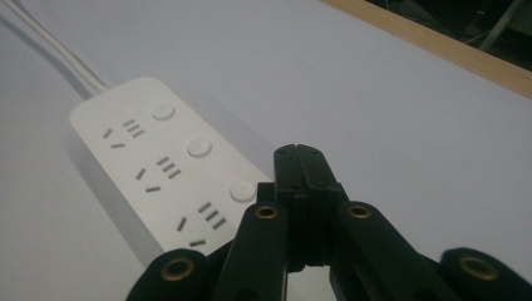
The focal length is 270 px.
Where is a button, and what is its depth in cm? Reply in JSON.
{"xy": [242, 191], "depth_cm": 15.4}
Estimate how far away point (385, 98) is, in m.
0.26
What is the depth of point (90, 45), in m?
0.28
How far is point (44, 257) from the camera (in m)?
0.16
